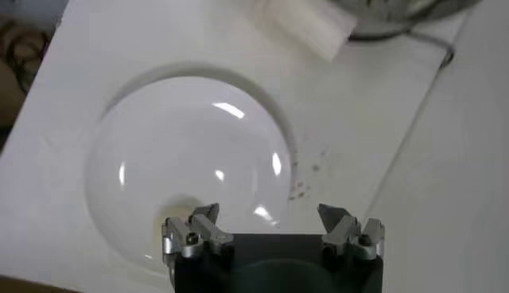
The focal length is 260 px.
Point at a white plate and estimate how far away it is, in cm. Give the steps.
Location: (189, 150)
Edges: (88, 203), (281, 132)
Span in pixels = sqrt((281 - 88)^2 + (203 - 132)^2) = 206 px
Actual span: about 30.8 cm
Depth = focal length * actual span / span in pixels = 260 * 30.8 / 206 = 38.9 cm
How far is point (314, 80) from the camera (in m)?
0.46
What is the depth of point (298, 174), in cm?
47.5
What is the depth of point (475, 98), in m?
0.49
